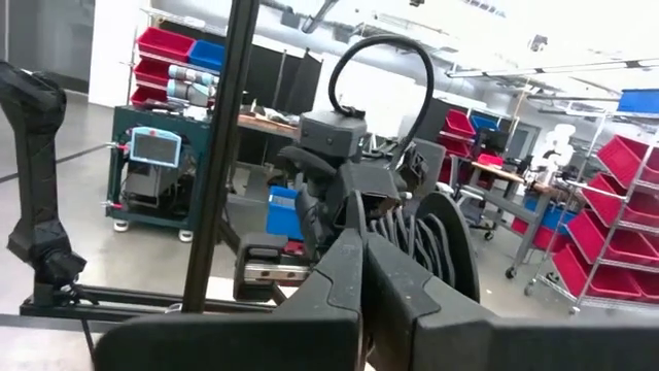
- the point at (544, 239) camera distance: 320.3 cm
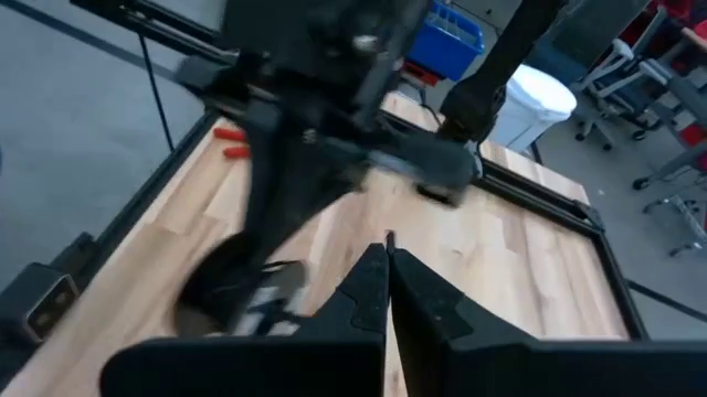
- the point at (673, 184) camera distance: 307.2 cm
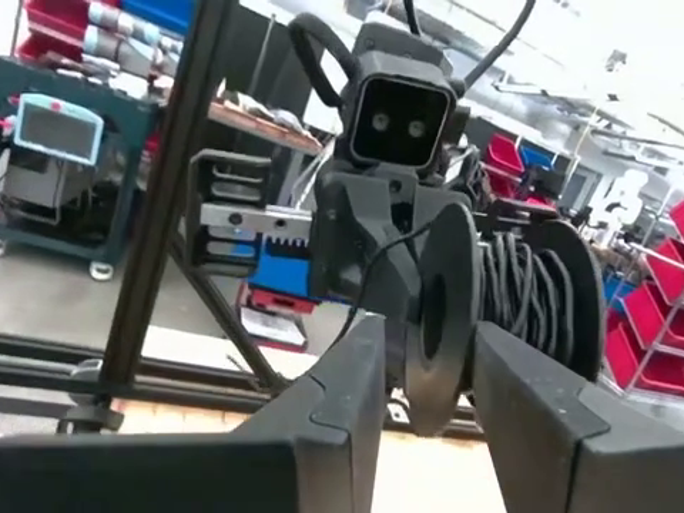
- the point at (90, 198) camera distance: 250.7 cm
